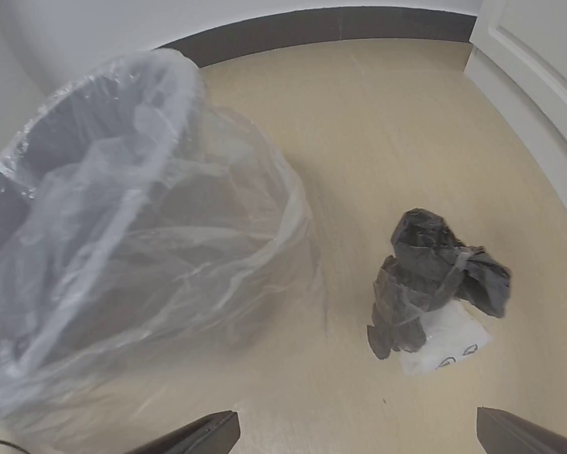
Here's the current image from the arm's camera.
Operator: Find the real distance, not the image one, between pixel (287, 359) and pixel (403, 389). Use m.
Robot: About 0.139 m, straight-line.
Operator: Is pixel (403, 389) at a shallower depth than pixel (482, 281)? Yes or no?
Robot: no
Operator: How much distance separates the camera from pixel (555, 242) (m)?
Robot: The depth is 0.268 m.
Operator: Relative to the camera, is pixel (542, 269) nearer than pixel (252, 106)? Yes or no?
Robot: yes
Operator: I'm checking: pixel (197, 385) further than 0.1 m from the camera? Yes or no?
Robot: yes
